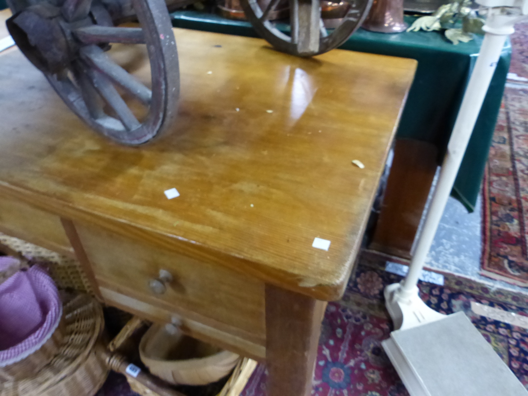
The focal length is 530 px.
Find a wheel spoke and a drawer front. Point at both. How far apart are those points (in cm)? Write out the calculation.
Wheel spoke: pixel (110, 35), depth: about 94.3 cm
Drawer front: pixel (184, 288), depth: about 100.0 cm
Difference across the image: about 48.0 cm
Depth difference = 100.0 - 94.3 = 5.7 cm
Straight-line distance = sqrt(difference across the image^2 + depth difference^2) = sqrt(48.0^2 + 5.7^2) = 48.3 cm
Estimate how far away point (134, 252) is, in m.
0.999
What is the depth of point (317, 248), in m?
0.854
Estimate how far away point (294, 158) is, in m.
1.002
